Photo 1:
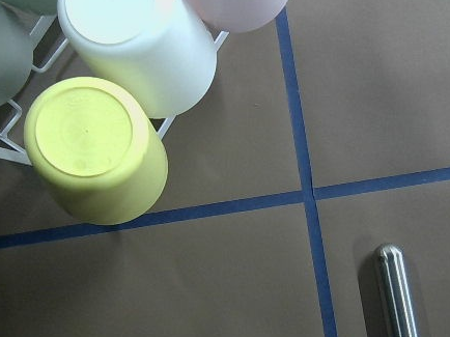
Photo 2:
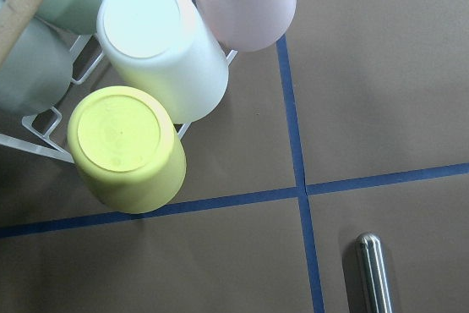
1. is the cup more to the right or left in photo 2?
Left
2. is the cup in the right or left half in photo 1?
Left
